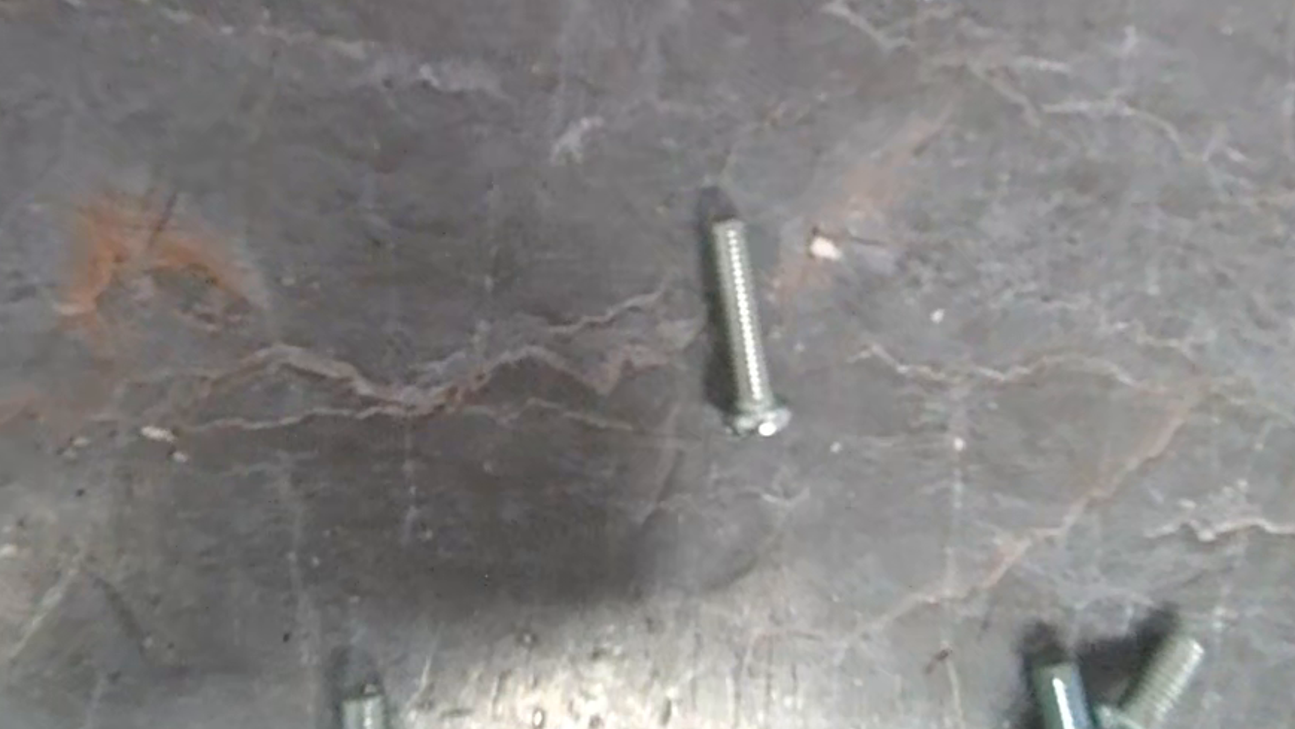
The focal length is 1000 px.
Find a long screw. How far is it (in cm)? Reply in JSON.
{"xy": [754, 406], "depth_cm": 11.2}
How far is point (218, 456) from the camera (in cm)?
10.6
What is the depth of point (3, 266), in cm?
9.9
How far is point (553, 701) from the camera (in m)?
0.12
